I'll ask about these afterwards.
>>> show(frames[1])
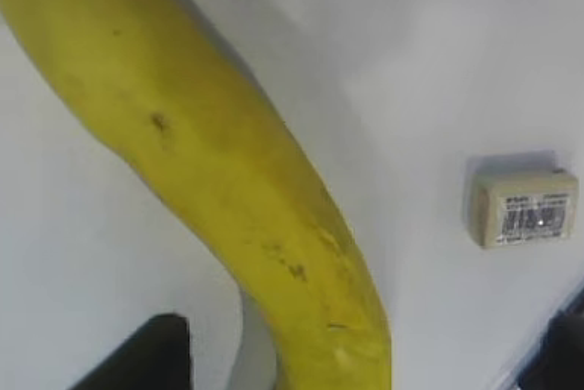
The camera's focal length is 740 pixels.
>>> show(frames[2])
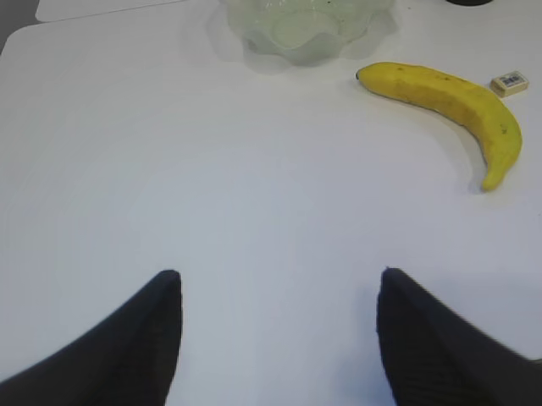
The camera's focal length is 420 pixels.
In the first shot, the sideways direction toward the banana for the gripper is left.
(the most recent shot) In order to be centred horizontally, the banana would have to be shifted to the left.
